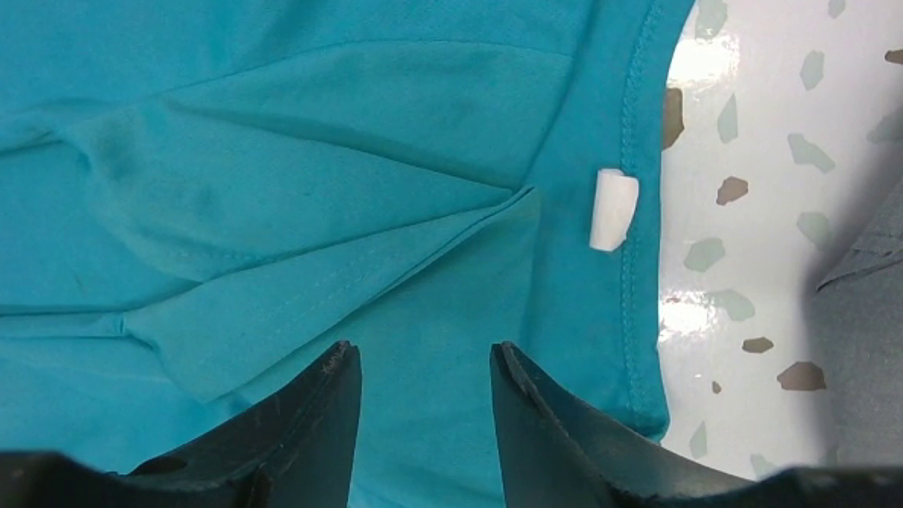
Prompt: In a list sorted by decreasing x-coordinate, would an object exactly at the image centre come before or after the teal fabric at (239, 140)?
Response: before

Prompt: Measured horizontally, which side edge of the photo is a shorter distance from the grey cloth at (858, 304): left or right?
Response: right

